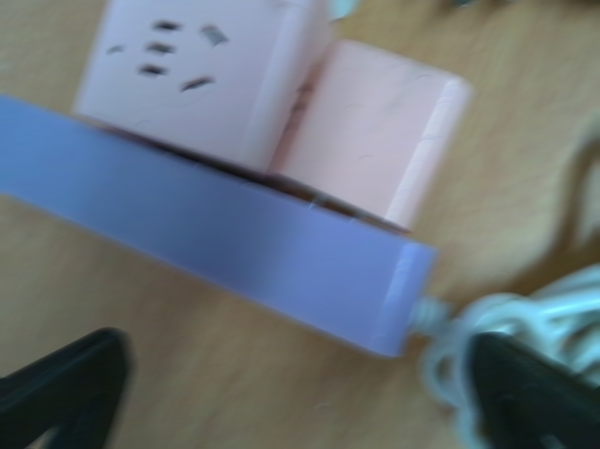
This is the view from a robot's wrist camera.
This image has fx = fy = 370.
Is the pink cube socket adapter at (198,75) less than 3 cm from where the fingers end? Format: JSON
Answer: {"estimate": false}
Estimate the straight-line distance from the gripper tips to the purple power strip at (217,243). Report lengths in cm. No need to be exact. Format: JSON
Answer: {"estimate_cm": 4}
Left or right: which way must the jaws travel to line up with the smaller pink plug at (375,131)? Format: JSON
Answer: {"estimate": "right"}
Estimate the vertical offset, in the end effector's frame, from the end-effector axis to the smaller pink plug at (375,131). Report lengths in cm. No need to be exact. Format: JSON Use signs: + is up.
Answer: {"up_cm": 5}
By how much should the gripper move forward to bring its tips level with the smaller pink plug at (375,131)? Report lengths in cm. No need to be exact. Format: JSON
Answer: {"estimate_cm": 3}
